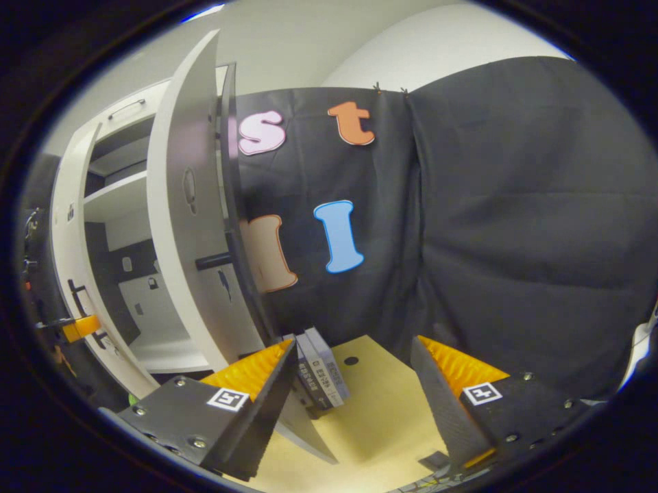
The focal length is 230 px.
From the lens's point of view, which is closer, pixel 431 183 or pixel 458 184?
pixel 458 184

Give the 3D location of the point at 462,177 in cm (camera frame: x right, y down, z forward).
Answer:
(41.7, -25.7, 57.1)

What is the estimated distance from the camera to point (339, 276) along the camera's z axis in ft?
2.499

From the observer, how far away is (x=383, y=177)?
748mm

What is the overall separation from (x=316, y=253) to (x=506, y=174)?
2.164ft

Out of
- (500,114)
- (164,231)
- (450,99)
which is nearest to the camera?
(164,231)

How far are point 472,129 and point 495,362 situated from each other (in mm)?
917

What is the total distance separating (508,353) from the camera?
1.484ft

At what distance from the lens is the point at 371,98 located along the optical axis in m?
0.727

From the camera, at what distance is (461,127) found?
53.1cm

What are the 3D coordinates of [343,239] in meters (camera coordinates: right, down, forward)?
(0.050, -0.025, 0.744)

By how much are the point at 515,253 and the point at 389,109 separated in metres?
0.780

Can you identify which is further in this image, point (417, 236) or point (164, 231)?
point (417, 236)

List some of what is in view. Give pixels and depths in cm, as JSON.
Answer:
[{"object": "grey block", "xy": [321, 369], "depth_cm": 42.5}, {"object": "yellow-tan floor board", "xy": [377, 417], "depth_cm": 38.8}, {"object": "black cloth wall", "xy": [527, 226], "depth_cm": 39.3}]

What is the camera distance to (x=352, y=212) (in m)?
0.746

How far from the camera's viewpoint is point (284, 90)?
0.649 metres

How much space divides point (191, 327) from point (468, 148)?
785 millimetres

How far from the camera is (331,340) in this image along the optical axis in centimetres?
78.6
